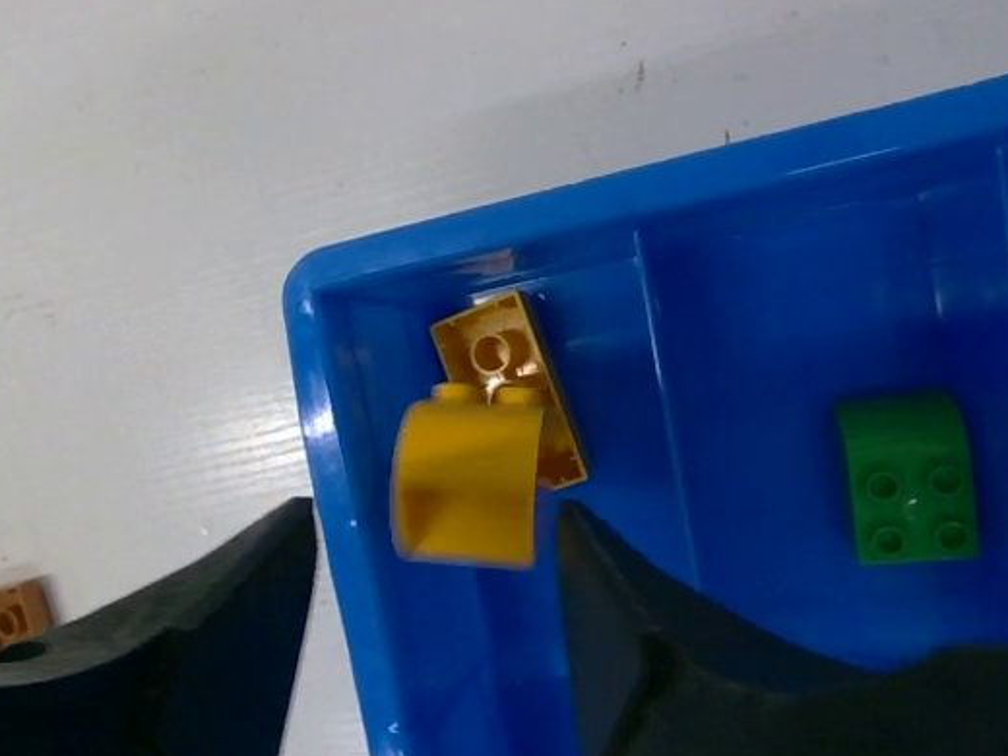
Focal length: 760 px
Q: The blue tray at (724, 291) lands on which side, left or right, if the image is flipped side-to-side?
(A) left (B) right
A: A
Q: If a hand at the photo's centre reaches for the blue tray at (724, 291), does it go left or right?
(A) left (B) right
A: B
